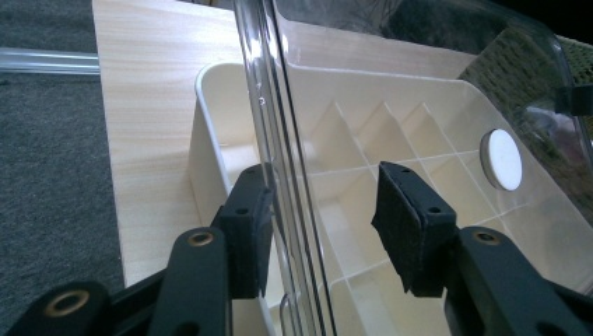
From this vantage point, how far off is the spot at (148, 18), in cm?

27.6

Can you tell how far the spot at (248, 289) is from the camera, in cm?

7.6

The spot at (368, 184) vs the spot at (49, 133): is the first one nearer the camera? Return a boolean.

True

